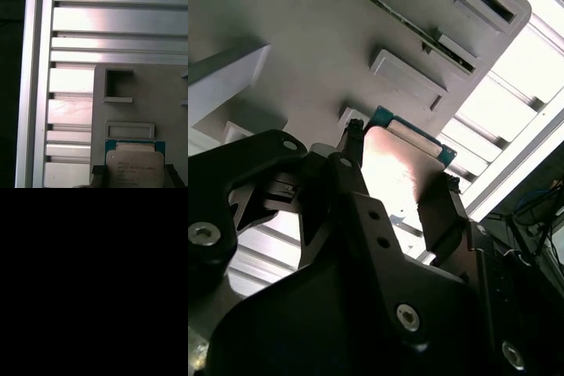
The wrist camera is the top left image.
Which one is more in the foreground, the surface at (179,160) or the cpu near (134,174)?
cpu near (134,174)
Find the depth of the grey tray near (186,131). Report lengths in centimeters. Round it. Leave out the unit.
24
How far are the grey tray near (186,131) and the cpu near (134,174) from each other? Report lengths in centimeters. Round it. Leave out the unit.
13
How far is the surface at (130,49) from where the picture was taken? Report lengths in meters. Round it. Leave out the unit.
0.27
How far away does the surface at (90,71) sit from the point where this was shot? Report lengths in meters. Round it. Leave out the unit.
0.27
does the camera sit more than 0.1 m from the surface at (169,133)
Yep
